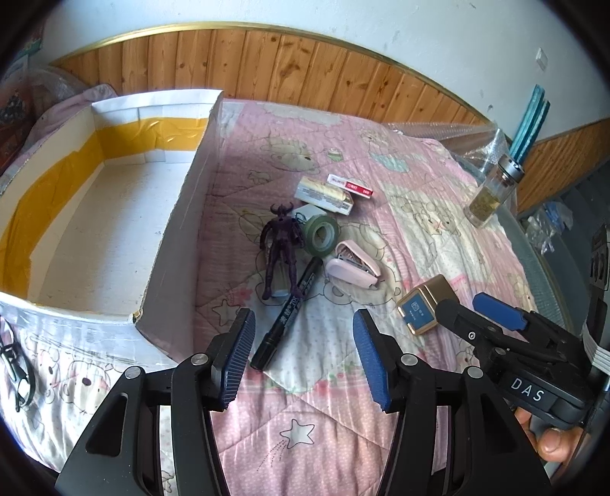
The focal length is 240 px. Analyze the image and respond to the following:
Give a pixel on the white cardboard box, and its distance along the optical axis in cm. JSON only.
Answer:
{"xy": [114, 237], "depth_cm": 22.6}

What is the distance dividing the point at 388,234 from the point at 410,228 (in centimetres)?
6.2

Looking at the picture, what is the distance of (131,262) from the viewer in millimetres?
216

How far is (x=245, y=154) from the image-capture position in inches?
14.62

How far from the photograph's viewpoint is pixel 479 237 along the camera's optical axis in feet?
1.34

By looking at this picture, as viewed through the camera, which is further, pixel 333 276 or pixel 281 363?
pixel 333 276

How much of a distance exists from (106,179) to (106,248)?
6.11 inches

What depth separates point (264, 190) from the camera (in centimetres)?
32.9

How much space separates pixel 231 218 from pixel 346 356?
20.8cm

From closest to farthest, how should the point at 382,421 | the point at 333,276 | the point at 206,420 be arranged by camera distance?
1. the point at 206,420
2. the point at 382,421
3. the point at 333,276

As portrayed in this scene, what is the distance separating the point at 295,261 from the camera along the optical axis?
23.5cm

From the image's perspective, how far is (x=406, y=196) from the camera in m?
0.41

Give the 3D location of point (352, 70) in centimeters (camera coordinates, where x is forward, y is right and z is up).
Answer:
(49.0, 13.9, 49.7)

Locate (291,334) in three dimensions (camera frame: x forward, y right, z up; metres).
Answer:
(0.206, -0.010, -0.076)

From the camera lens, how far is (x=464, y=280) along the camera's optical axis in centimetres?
31.4

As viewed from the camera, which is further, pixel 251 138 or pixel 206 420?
pixel 251 138

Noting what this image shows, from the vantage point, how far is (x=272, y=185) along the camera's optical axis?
1.115 ft

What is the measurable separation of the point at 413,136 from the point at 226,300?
2.385ft
